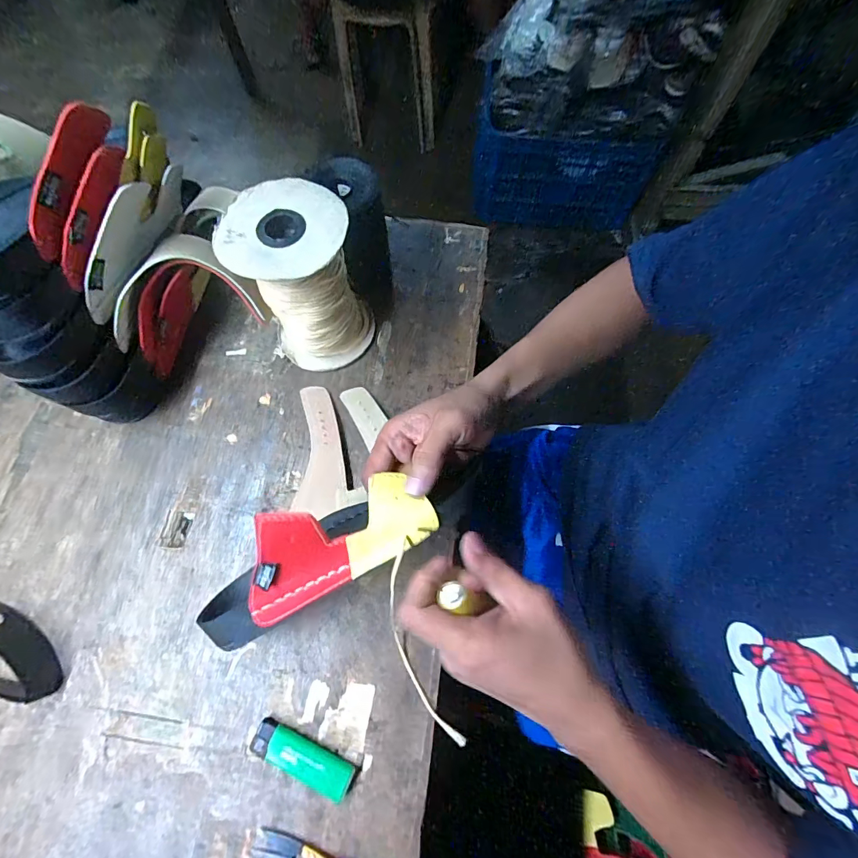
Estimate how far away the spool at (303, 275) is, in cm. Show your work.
Opposite edges: (247, 188), (364, 352)
Physical size ~ 19.0 cm
Size in pixels = sqrt((364 - 247)**2 + (352 - 188)**2) = 201 px
Focal length ~ 400 px
Distance from the camera = focal length * physical size / size in pixels = 400 * 19.0 / 201 = 37.8 cm
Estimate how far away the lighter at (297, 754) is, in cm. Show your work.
Opposite edges: (256, 730), (351, 788)
Physical size ~ 8.6 cm
Size in pixels = sqrt((351 - 256)**2 + (788 - 730)**2) = 111 px
Distance from the camera = focal length * physical size / size in pixels = 400 * 8.6 / 111 = 31.0 cm
